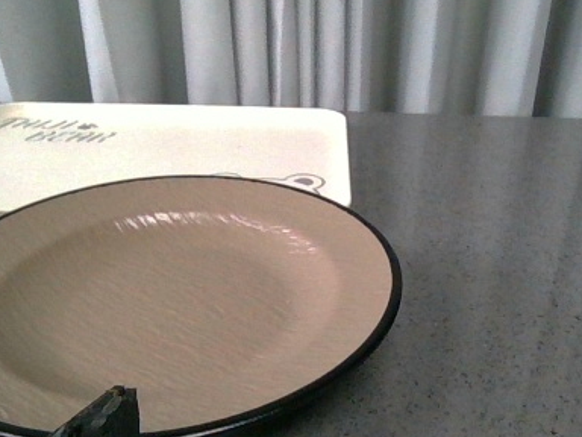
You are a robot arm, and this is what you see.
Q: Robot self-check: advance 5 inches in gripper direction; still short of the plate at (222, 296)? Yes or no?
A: Yes.
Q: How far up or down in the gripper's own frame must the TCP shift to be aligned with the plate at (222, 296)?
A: 4.1 inches down.
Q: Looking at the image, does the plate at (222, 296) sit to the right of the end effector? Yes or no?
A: No.
